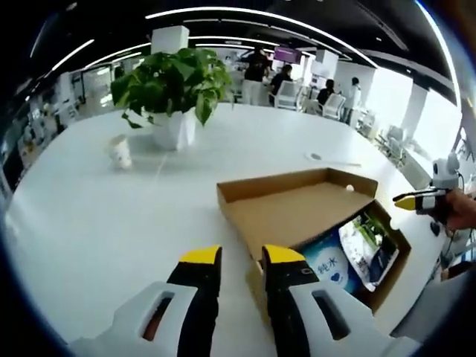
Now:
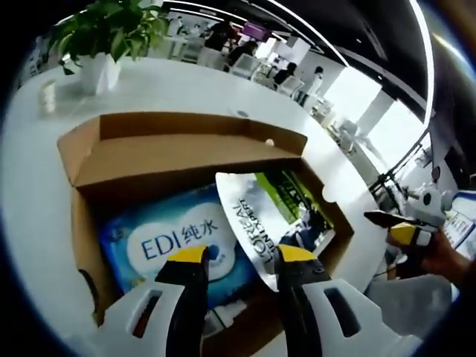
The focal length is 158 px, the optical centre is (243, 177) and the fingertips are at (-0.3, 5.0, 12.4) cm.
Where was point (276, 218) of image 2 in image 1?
[367, 249]
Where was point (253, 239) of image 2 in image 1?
[359, 264]
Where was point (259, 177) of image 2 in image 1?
[354, 223]
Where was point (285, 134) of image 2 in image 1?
[361, 181]
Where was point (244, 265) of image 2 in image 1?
[352, 281]
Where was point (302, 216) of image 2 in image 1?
[380, 244]
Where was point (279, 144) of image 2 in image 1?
[357, 189]
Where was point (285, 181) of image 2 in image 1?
[367, 221]
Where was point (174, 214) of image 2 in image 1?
[312, 258]
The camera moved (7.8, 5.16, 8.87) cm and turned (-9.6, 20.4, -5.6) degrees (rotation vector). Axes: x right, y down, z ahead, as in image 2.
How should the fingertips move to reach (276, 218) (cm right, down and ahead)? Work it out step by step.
Match in image 1: (367, 249)
Lens distortion: too large to triangulate
Depth ≈ 15.8 cm
Right of the camera = (x − centre x) × depth ÷ focal length = (276 − 243) × 15.8 ÷ 158 = 3.3 cm
Down from the camera = (y − centre y) × depth ÷ focal length = (218 − 177) × 15.8 ÷ 158 = 4.1 cm
Offset = (right, down, depth) − fingertips = (3.3, 4.1, 15.8) − (-0.3, 5.0, 12.4) = (3.6, -0.9, 3.4) cm
Is that point where the fingertips would close? no
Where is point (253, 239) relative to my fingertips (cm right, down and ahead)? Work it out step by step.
Match in image 1: (359, 264)
Lens distortion: too large to triangulate
Depth ≈ 12.9 cm
Right of the camera ≈ 0.9 cm
Down from the camera ≈ 5.3 cm
Offset = (right, down, depth) − fingertips = (0.9, 5.3, 12.9) − (-0.3, 5.0, 12.4) = (1.2, 0.3, 0.5) cm
Is that point where the fingertips would close? yes
